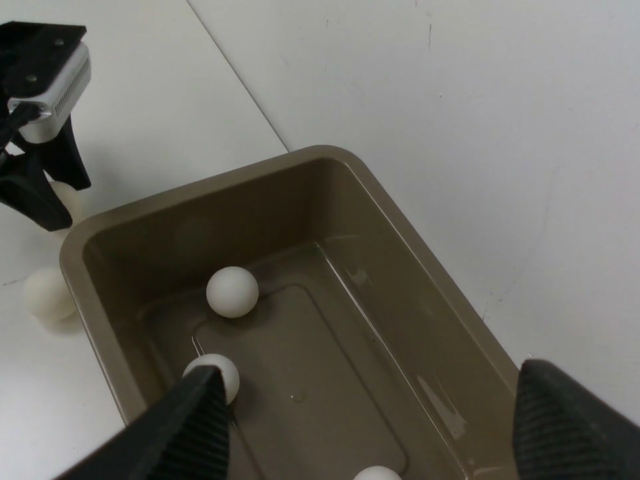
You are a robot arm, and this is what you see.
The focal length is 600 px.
The surface at <30, 46> from the bin at <75, 241>, distance?
a) 122mm
b) 20mm
c) 37mm
d) 67mm

a) 122mm

How far does the surface at <41, 53> sit from the surface at <259, 222>?
a) 116mm
b) 543mm
c) 194mm
d) 324mm

c) 194mm

What's the distance from my viewpoint to the bin at <75, 241>?
a) 410mm
b) 49mm
c) 202mm
d) 99mm

a) 410mm

Camera-to-surface at <316, 193> range?
a) 503mm
b) 337mm
c) 752mm
d) 1124mm

a) 503mm

